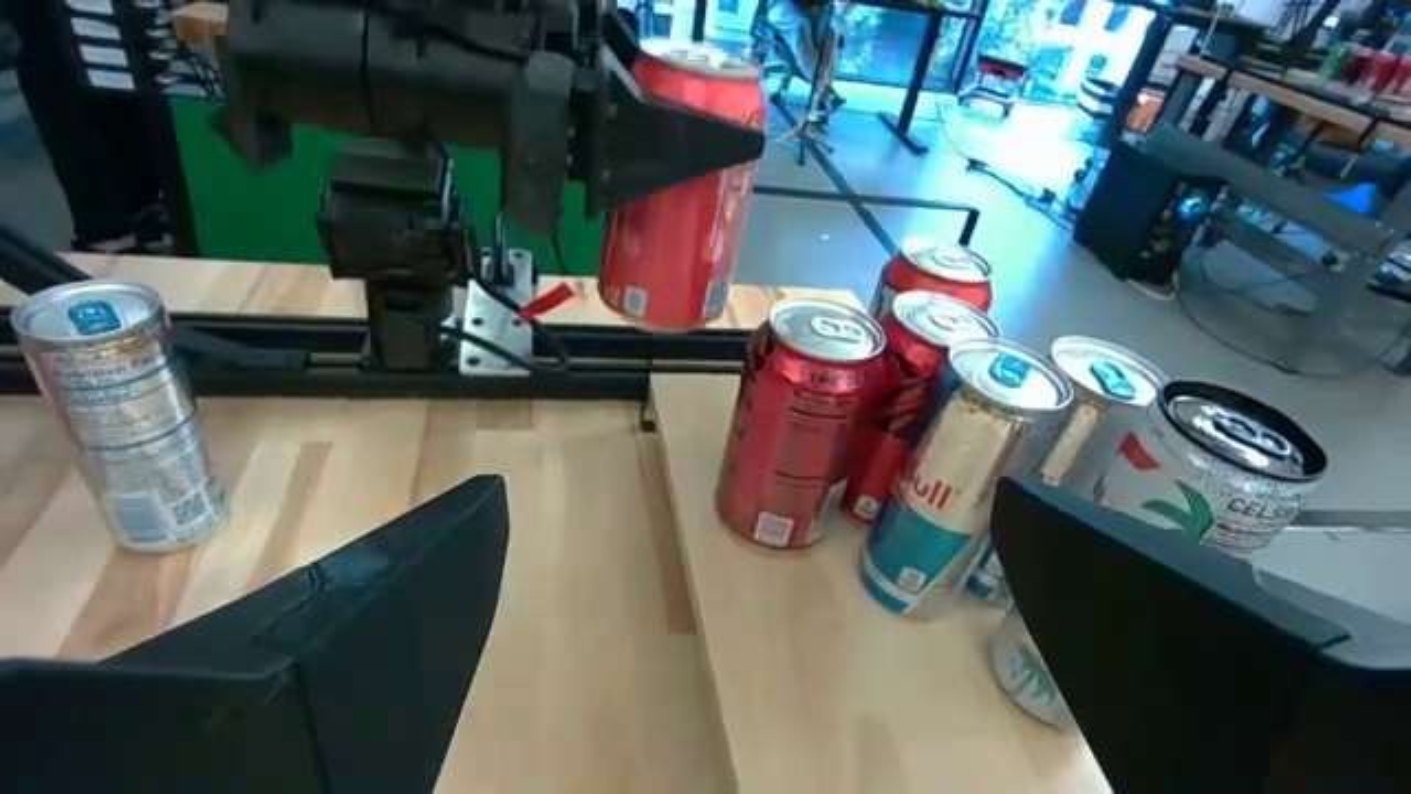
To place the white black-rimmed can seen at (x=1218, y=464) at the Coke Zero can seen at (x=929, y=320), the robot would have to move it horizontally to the left in the image.
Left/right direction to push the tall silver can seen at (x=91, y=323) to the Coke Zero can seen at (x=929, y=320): right.
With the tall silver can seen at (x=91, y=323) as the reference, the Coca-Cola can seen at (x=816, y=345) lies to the right in the picture.
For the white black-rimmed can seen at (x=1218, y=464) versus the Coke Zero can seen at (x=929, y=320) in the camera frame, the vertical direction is down.
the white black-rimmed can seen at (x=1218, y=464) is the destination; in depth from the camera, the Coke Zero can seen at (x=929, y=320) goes closer
